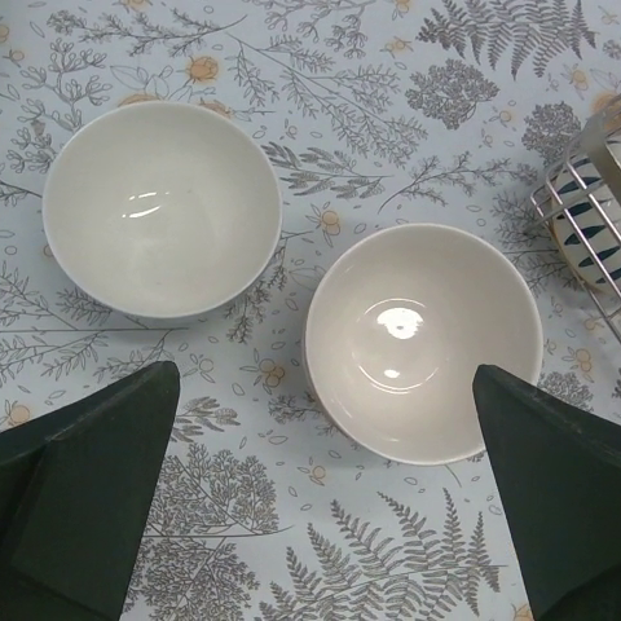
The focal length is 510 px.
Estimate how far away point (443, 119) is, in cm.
37.2
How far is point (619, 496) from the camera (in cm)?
7.6
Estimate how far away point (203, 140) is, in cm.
28.2
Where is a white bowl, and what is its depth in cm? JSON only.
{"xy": [163, 207], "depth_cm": 30.3}
